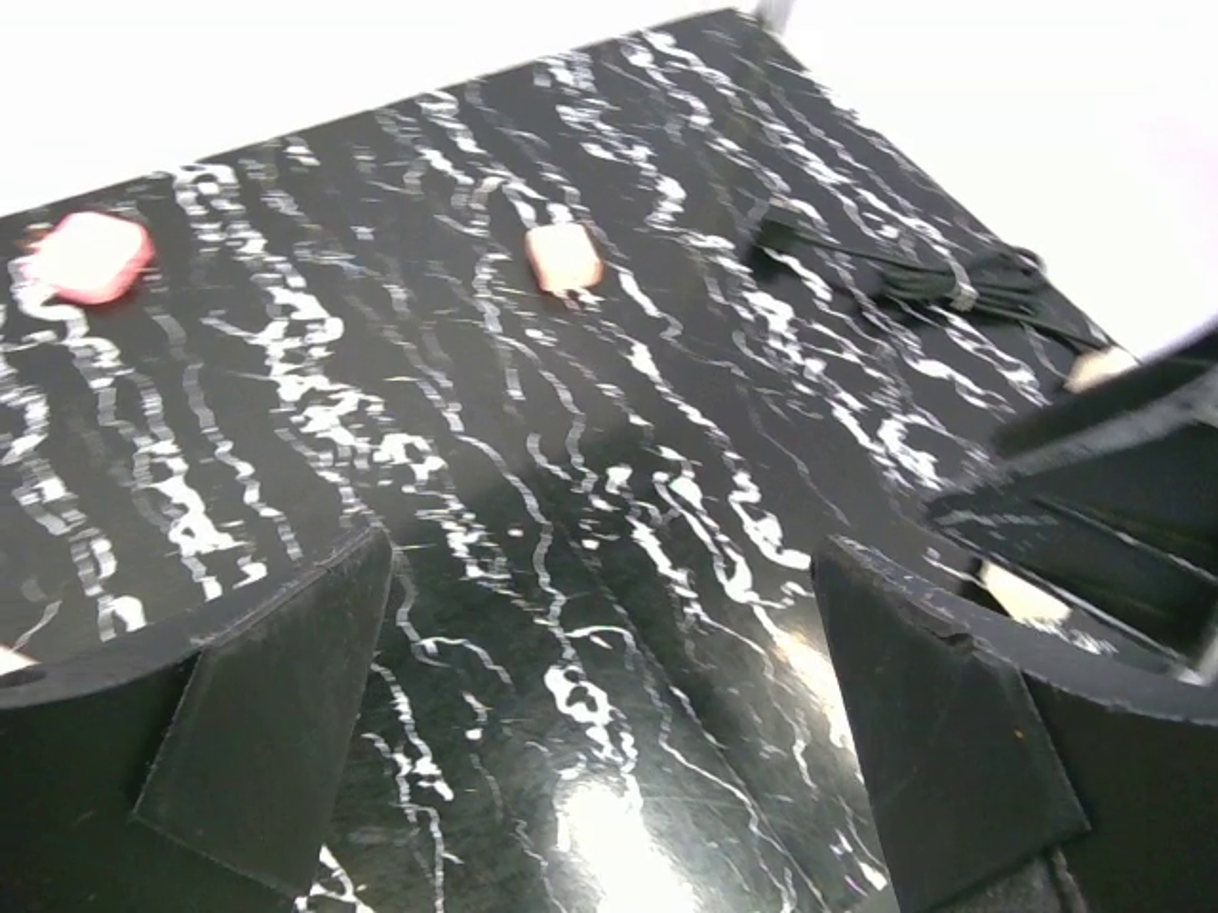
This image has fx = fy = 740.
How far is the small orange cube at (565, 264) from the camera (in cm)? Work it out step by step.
Real span: about 6.1 cm
Opposite edges: (546, 225), (579, 291)
Span in pixels = sqrt((579 - 546)^2 + (291 - 225)^2) = 74 px
Distance = focal length * real span / span in pixels = 740 * 6.1 / 74 = 61.0 cm
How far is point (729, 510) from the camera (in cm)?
51.1
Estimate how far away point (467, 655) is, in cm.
43.9
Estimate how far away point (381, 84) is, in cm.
64.4
